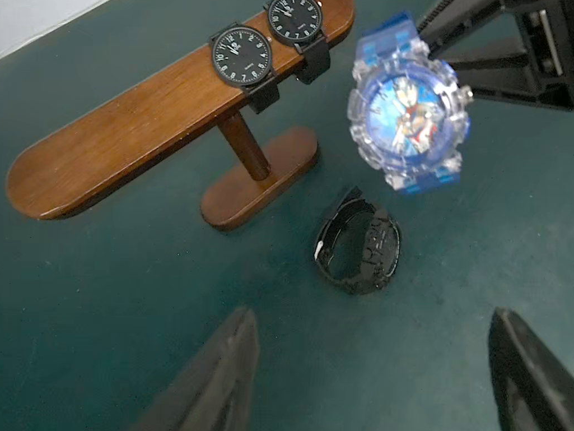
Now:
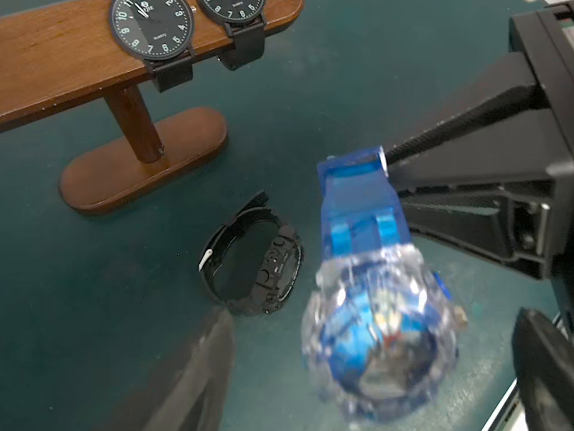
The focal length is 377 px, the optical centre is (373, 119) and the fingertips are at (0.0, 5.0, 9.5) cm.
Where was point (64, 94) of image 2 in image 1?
[193, 125]
